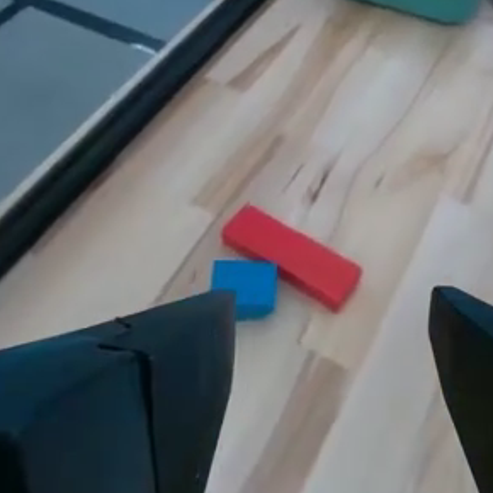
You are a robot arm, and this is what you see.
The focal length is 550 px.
(1) How long is the red block seen at x=323, y=274 in actual size, in m?
Solution: 0.091 metres
(2) Please work out how wide the red block seen at x=323, y=274 is. Report lengths in m.
Solution: 0.031 metres
(3) How much distance lies between the red block seen at x=323, y=274 and the small blue block seen at x=260, y=281, point to point, in m?
Solution: 0.040 metres
